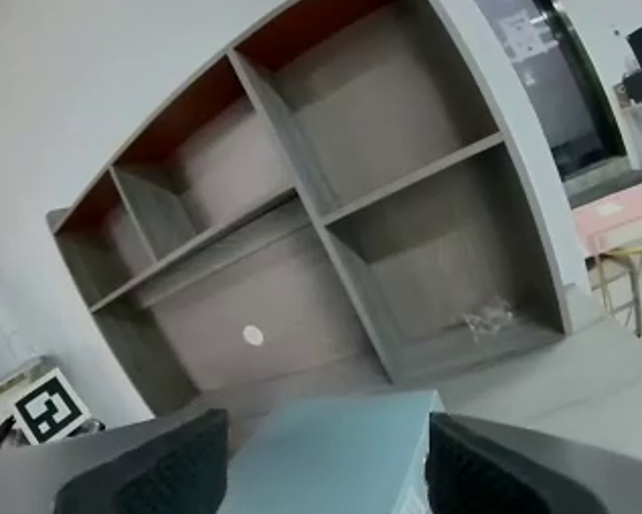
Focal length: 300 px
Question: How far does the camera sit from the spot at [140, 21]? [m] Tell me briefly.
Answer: The spot at [140, 21] has a depth from the camera of 0.549 m.

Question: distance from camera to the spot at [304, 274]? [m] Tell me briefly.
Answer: Seen from the camera, the spot at [304, 274] lies at a depth of 0.584 m.

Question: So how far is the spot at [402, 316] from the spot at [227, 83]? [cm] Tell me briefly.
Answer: Straight-line distance, the spot at [402, 316] to the spot at [227, 83]: 50.3 cm.

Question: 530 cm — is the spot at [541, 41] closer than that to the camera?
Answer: Yes.

